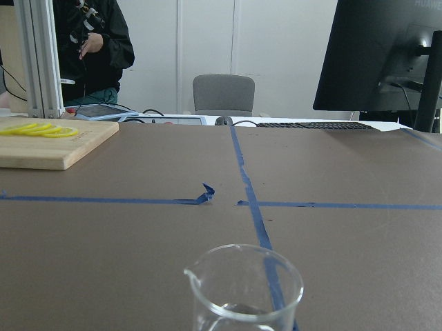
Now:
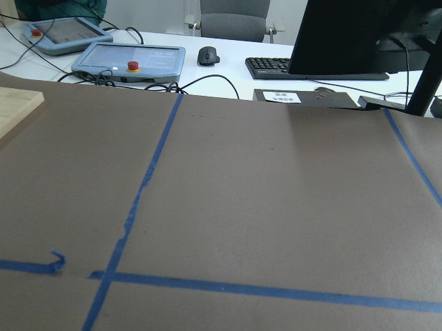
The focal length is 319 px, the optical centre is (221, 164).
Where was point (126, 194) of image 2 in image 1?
[231, 168]
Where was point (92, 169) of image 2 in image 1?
[191, 158]
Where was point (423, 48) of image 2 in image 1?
[413, 89]
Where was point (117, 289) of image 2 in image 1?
[266, 209]
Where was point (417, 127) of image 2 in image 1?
[433, 136]
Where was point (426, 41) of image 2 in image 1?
[415, 83]
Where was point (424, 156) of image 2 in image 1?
out of view
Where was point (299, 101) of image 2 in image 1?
hidden
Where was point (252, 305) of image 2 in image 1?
[387, 213]
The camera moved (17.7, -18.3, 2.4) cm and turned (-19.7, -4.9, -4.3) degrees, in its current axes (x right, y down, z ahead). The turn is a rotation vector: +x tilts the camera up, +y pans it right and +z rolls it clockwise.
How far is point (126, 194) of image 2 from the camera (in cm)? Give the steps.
Same point in image 1: (231, 168)
Lens distortion: small
Without the rotation = (231, 168) rotated by (19.7, 4.9, 4.3) degrees = (264, 56)
Shift in x = 264 - 126 = 138 px
Pixels from centre = 264 - 221 = 43 px
Depth = (focal length × move right - pixels from centre × move ahead) / shift = (319 × 17.7 - 43 × 2.4) / 138 = (5646.3 - 103.2) / 138 = 5543.1 / 138 = 40.2 cm
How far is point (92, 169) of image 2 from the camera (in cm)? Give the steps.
Same point in image 1: (191, 158)
Lens distortion: small
Without the rotation = (191, 158) rotated by (19.7, 4.9, 4.3) degrees = (222, 42)
Shift in x = 222 - 92 = 130 px
Pixels from centre = 222 - 221 = 1 px
Depth = (focal length × move right - pixels from centre × move ahead) / shift = (319 × 17.7 - 1 × 2.4) / 130 = (5646.3 - 2.4) / 130 = 5643.9 / 130 = 43.4 cm
